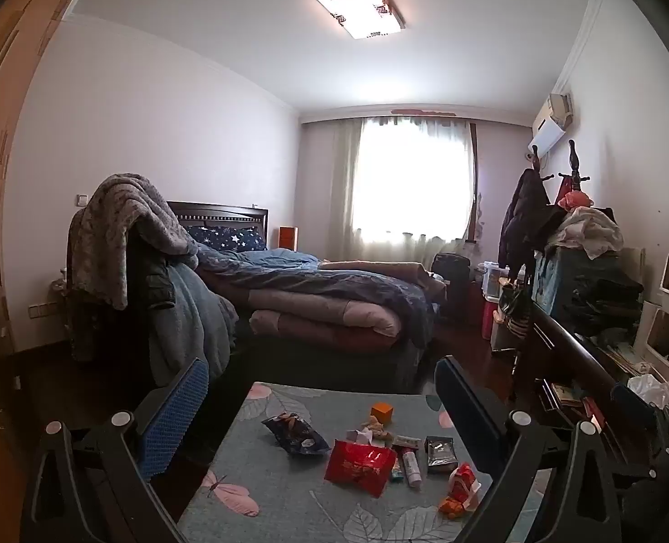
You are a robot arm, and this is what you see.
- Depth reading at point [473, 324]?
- Approximately 9.3 feet.
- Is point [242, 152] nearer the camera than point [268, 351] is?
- nope
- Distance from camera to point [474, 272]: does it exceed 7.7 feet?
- yep
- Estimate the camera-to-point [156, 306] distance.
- Roughly 2.1 feet.
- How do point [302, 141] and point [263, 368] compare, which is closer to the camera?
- I'd say point [263, 368].
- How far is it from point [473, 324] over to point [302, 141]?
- Around 11.1 feet, point to point.
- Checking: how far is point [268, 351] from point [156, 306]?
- Approximately 1.6 feet.
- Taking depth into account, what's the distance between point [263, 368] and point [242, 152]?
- approx 8.6 feet
